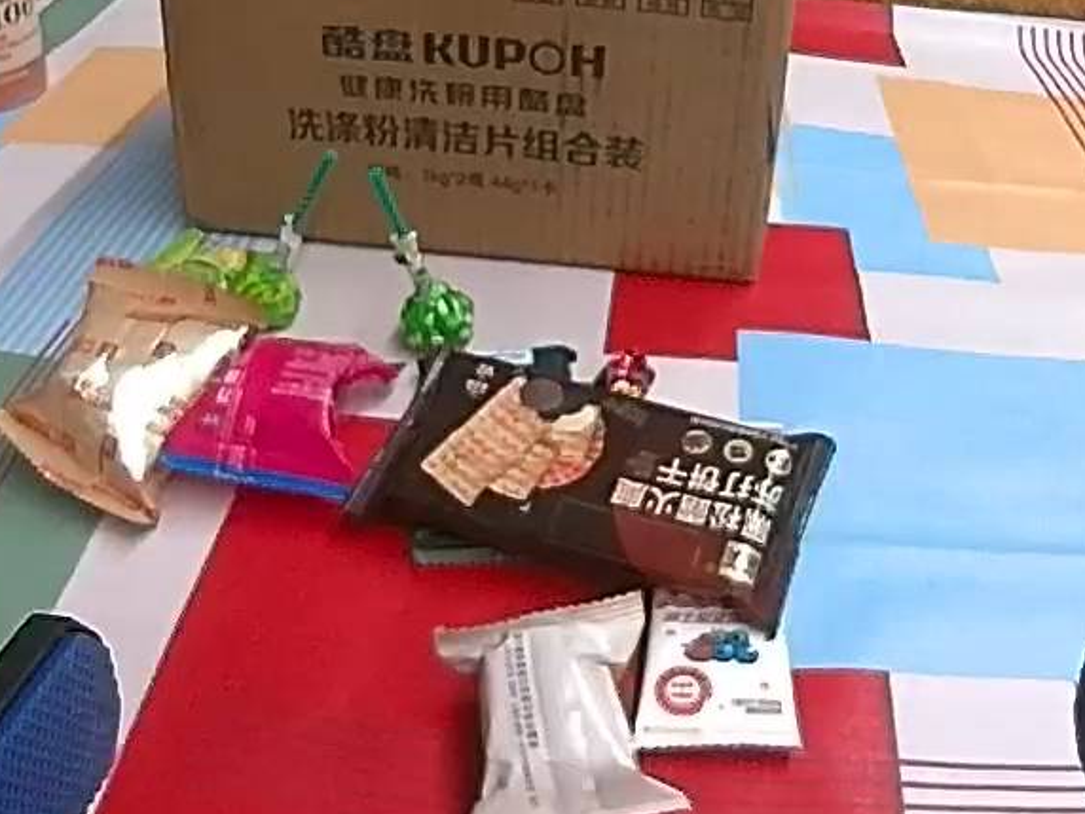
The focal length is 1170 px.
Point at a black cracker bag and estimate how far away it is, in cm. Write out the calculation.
Position in the image: (600, 475)
Opposite edges: (402, 416), (802, 542)
Apparent size = sqrt((802 - 402)^2 + (542 - 416)^2) = 419 px
Actual size ≈ 11.7 cm
Depth = focal length * actual size / apparent size = 1170 * 11.7 / 419 = 32.7 cm
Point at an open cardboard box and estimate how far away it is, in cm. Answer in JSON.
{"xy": [477, 50], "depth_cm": 39.7}
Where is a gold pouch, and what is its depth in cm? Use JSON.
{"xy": [118, 399], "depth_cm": 31.8}
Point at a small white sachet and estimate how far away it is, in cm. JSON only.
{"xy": [719, 676], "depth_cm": 27.3}
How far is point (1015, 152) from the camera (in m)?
0.56
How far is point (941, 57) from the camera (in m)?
0.67
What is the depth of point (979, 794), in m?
0.25
